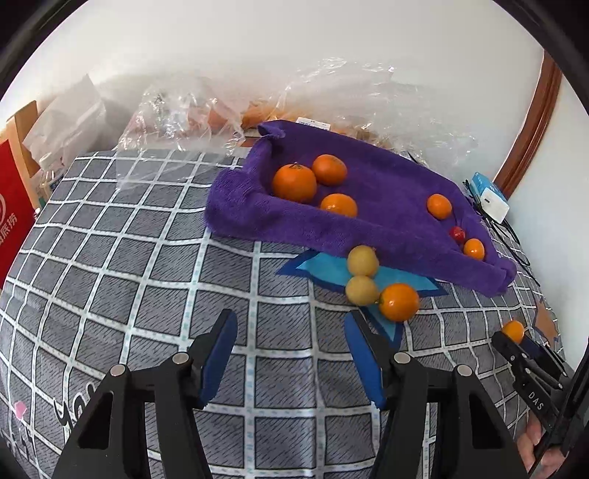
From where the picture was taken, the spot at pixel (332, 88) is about 32 cm away.
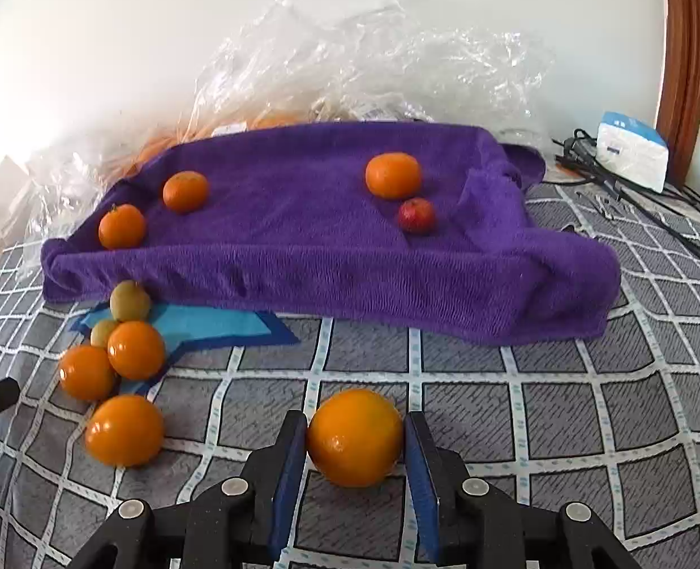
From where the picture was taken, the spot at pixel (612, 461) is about 10 cm away.
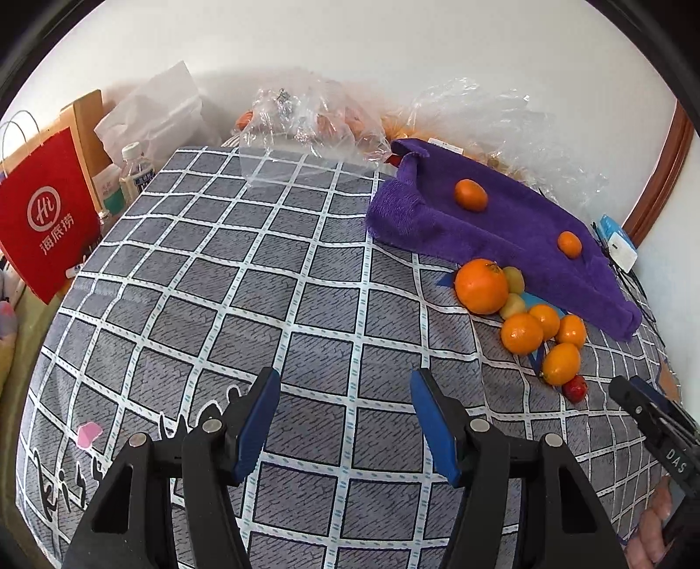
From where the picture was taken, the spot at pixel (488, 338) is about 18 cm away.
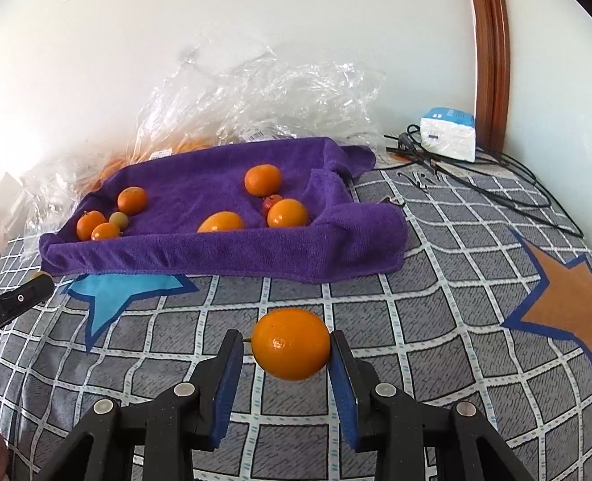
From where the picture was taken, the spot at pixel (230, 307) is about 18 cm away.
